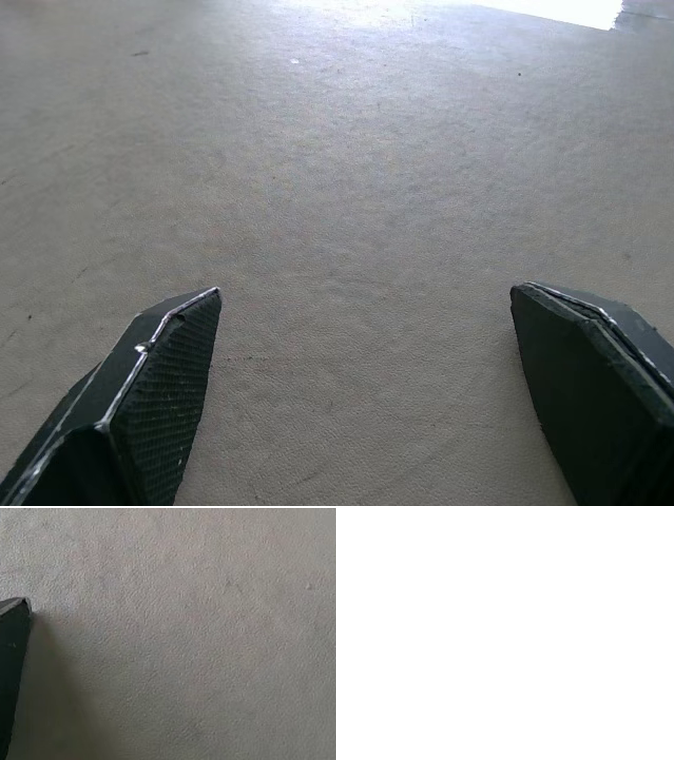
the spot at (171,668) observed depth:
10 cm
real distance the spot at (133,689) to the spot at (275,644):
3 cm
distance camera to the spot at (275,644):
10 cm
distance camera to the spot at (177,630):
10 cm
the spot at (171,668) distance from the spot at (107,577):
3 cm
